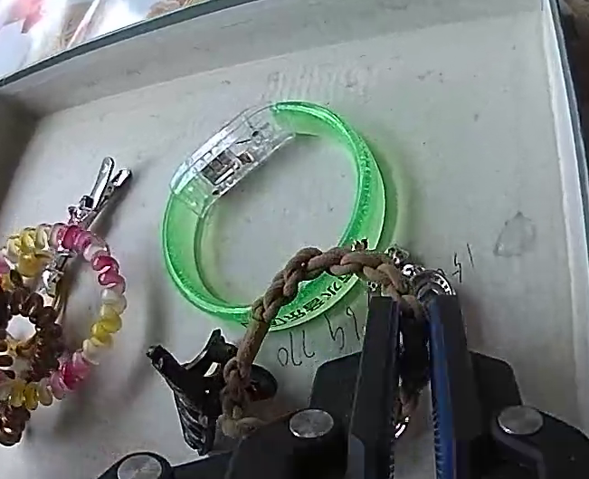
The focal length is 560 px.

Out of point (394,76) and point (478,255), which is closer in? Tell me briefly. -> Point (478,255) is closer to the camera.
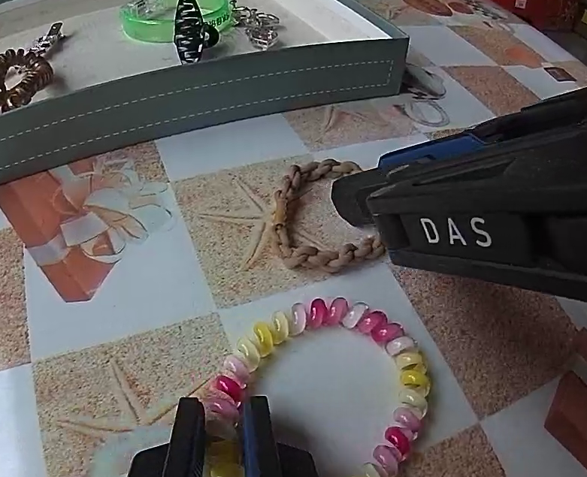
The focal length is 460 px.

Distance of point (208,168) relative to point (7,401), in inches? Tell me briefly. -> They're about 4.8 inches apart.
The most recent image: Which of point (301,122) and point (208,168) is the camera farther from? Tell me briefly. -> Point (301,122) is further.
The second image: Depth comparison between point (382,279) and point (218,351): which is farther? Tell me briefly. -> Point (382,279), I'd say.
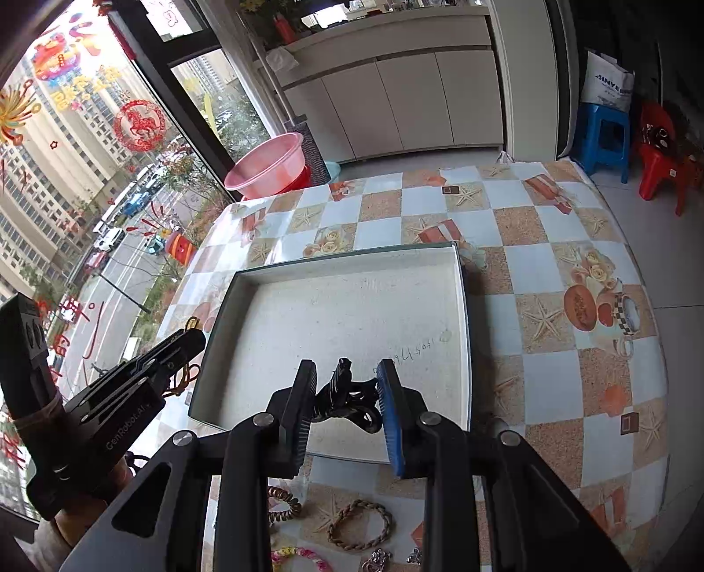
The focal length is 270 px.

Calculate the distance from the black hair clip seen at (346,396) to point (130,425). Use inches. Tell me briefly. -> Looks like 4.4 inches.
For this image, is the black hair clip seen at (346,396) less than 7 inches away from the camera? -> Yes.
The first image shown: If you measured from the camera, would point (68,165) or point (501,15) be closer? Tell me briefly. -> Should be point (501,15).
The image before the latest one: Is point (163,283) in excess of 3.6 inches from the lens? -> Yes.
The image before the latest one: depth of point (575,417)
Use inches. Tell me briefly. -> The depth is 5.2 inches.
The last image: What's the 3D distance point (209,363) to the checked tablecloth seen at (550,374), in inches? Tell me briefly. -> Roughly 14.6 inches.
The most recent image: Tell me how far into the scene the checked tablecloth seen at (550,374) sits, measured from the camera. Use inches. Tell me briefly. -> Roughly 7.3 inches from the viewpoint.
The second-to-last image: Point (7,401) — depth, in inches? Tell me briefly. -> Roughly 4.6 inches.
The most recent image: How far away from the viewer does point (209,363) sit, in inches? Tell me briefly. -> Close to 11.8 inches.
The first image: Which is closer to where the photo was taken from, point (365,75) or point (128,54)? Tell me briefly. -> Should be point (365,75).
